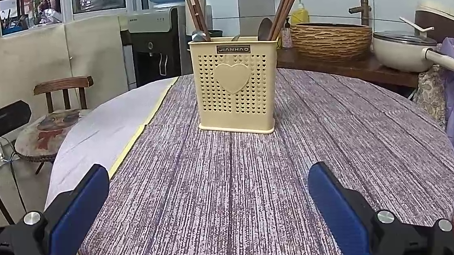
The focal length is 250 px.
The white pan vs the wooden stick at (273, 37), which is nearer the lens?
That's the wooden stick.

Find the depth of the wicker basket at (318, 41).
Somewhere near 34.7 inches.

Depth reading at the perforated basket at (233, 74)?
Close to 15.3 inches.

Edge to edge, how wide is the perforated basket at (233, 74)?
The perforated basket at (233, 74): about 5.1 inches.

